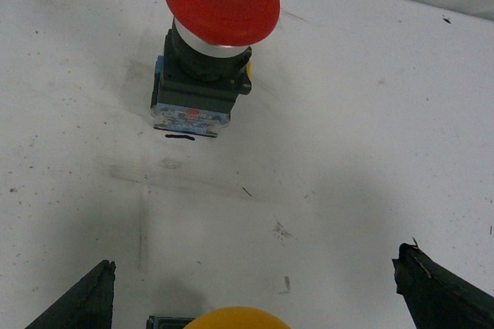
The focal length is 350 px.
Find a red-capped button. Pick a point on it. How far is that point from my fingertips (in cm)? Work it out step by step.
Where the fingertips would meet: at (241, 261), depth ~ 10.0 cm
Red-capped button: at (227, 5), depth ~ 11.2 cm
Forward = object depth - fingertip depth = 11.2 - 10.0 = 1.2 cm
Right of the fingertips ~ -0.3 cm
Down from the fingertips ~ -8.0 cm
Straight-line distance = sqrt(forward**2 + right**2 + down**2) = sqrt(1.2**2 + (-0.3)**2 + (-8.0)**2) = 8.1 cm
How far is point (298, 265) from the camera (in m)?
0.170
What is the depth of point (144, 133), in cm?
17.3
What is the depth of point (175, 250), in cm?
15.8
